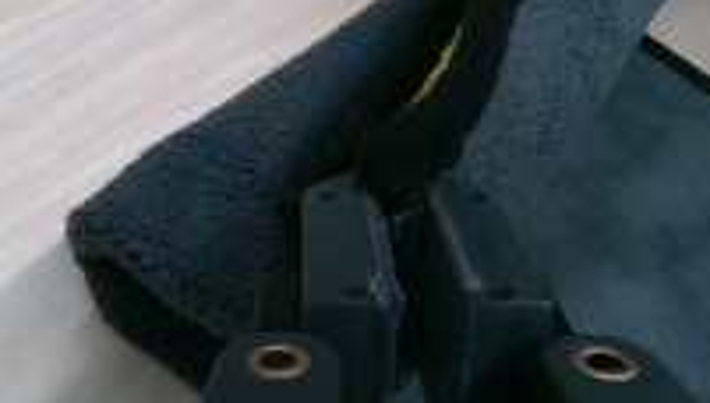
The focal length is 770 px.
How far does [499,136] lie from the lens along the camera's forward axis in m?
0.14

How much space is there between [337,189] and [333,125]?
0.04 meters

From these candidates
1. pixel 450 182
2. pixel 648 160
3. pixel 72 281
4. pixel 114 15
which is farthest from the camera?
pixel 648 160

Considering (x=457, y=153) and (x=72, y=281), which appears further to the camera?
(x=72, y=281)

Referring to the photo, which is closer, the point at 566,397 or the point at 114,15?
the point at 566,397

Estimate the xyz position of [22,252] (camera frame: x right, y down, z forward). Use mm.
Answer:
(-77, 12, 174)

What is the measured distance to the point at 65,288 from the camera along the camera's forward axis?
6.79 inches

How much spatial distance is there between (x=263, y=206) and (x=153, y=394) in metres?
0.06

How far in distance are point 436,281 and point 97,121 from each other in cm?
13.4

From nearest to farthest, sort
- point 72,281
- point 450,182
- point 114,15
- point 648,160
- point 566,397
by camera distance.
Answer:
point 566,397 → point 450,182 → point 72,281 → point 114,15 → point 648,160

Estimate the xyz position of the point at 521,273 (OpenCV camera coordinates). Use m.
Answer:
(0.018, 0.008, 0.083)

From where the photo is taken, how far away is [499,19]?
14.8 cm

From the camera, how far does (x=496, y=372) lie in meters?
0.08

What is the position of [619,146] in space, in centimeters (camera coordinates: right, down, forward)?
(8.1, -1.7, 23.7)

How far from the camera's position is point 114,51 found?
0.21 metres

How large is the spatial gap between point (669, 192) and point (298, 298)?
17.6 centimetres

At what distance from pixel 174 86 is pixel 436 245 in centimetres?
13.5

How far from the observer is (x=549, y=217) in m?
0.21

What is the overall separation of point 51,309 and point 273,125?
72mm

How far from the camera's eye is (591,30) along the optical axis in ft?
0.56

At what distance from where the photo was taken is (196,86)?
0.21 m

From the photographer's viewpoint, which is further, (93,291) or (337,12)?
(337,12)

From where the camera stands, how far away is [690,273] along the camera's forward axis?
0.22 meters
